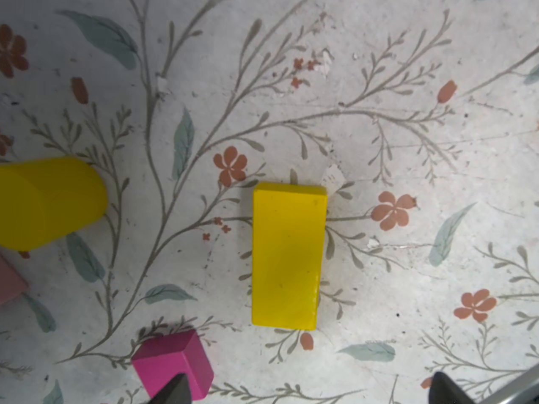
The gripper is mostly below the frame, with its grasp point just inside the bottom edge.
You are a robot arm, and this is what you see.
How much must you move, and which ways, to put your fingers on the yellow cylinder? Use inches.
3.8 to the left; 2.0 up; 1.4 forward
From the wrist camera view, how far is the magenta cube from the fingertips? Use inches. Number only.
3.2
